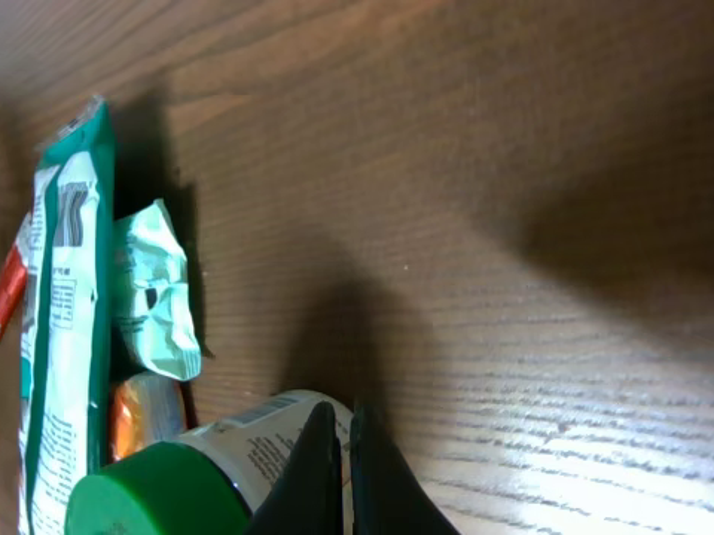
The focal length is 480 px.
Move the packet at (150, 283), not the camera: which way, horizontally, gets it centred in the image?
Answer:
Right.
In the robot's view, is the packet at (150, 283) wider than 0.064 meters? Reply YES or NO.
Answer:
NO.
The barcode at (67, 235) stays where it is. Does the green-lidded jar at (186, 488) need to be moved left or right to reach it?
Answer:
Left.
depth check: moving the green-lidded jar at (186, 488) to the barcode at (67, 235), does it go closer to the camera or farther from it?
Answer:
Farther.
Destination is the packet at (150, 283). Moving the green-lidded jar at (186, 488) there: closer to the camera or farther from the camera?
Answer:
Farther.
